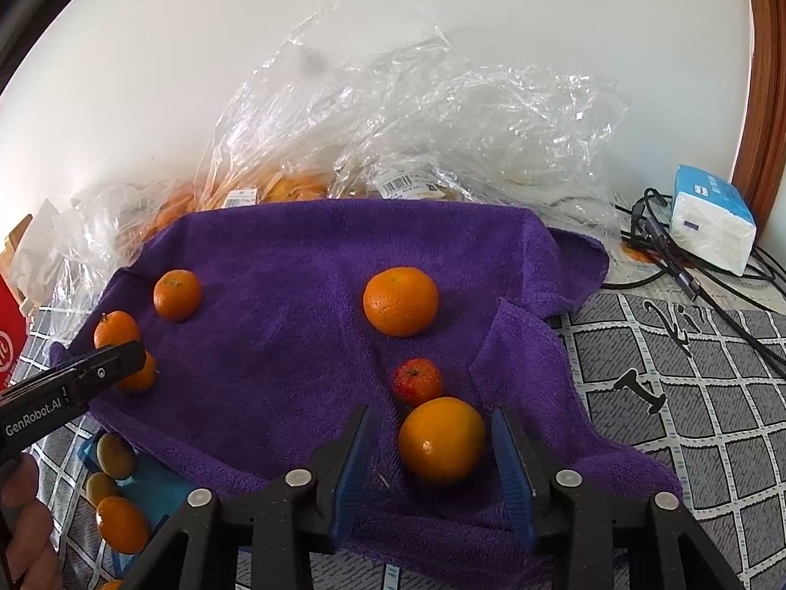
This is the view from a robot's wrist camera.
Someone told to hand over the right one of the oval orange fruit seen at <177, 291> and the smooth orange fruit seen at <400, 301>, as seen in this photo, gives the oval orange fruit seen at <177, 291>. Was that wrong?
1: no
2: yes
2
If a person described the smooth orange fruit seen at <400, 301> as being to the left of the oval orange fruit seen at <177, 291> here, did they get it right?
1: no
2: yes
1
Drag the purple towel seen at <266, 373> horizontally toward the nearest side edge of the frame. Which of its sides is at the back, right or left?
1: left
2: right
2
